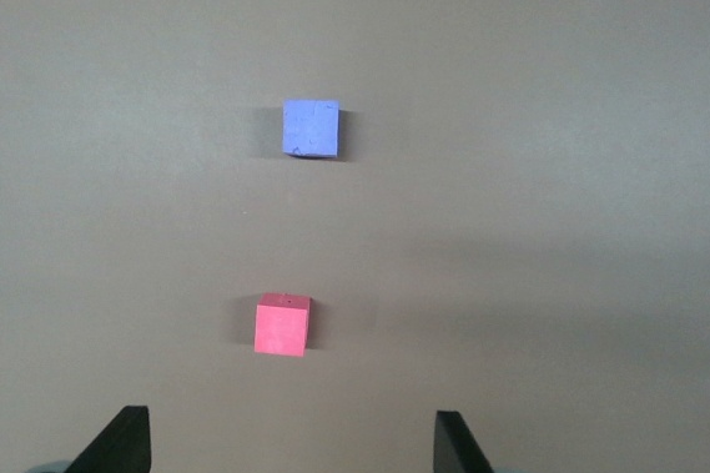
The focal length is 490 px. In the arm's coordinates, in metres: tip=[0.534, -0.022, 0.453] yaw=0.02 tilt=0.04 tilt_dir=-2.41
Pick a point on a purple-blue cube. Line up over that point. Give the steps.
Purple-blue cube: pixel (310, 119)
Going straight down, the gripper lands at: (326, 262)
Gap right in the image ≈ -0.013 m
Gap up in the image ≈ 0.169 m
Image right, in the arm's axes = (cos(yaw), sin(yaw)) = (cos(0.02), sin(0.02)) = (1.000, 0.020)
Image up, in the arm's axes = (-sin(yaw), cos(yaw)) = (-0.020, 1.000)
Move = gap right × image right + gap up × image up = -0.013 × (1.000, 0.020) + 0.169 × (-0.020, 1.000) = (-0.016, 0.169) m
Target = tip + move = (0.534, -0.022) + (-0.016, 0.169) = (0.518, 0.147) m
Distance to move = √((-0.016)² + 0.169²) = 0.170 m
Lined up to begin with (within 0.02 m)? 0.170 ≥ 0.02, so no
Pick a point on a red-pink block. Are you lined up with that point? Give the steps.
Red-pink block: pixel (282, 312)
Going straight down, the gripper lands at: (326, 262)
Gap right in the image ≈ -0.051 m
Gap up in the image ≈ -0.051 m
Image right, in the arm's axes = (cos(yaw), sin(yaw)) = (cos(0.02), sin(0.02)) = (1.000, 0.020)
Image up, in the arm's axes = (-sin(yaw), cos(yaw)) = (-0.020, 1.000)
Move = gap right × image right + gap up × image up = -0.051 × (1.000, 0.020) + (-0.051) × (-0.020, 1.000) = (-0.050, -0.052) m
Target = tip + move = (0.534, -0.022) + (-0.050, -0.052) = (0.484, -0.074) m
Distance to move = √((-0.050)² + (-0.052)²) = 0.072 m
Lined up (within 0.02 m)? 0.072 ≥ 0.02, so no
